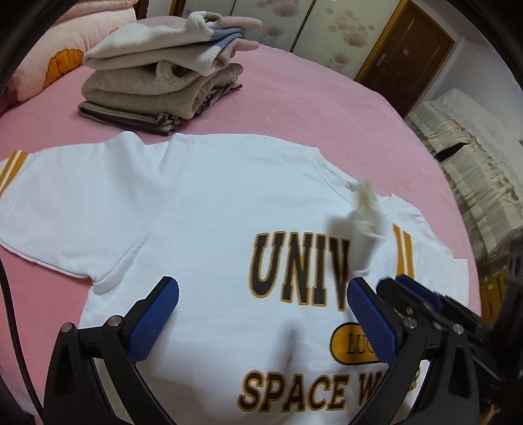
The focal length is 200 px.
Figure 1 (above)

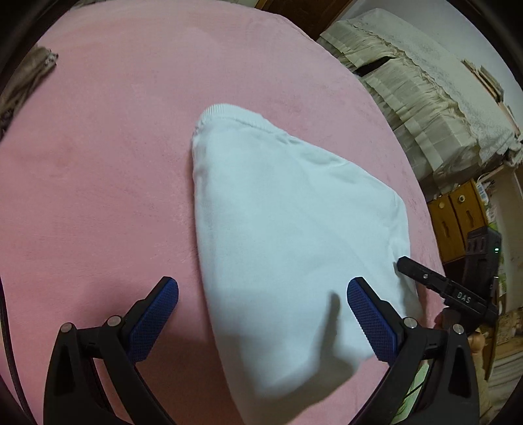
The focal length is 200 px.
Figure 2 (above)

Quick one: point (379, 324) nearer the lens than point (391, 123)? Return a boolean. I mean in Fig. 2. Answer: True
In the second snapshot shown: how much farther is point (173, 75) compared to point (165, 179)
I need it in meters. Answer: by 0.057 m
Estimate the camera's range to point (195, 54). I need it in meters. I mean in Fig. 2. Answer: Maybe 0.243 m.
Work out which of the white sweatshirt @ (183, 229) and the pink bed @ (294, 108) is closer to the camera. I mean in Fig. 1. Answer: Should be the white sweatshirt.
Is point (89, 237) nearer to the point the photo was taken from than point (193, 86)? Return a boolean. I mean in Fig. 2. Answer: True
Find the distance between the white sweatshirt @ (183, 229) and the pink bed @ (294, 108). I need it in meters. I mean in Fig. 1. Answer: Straight line: 0.366 m.
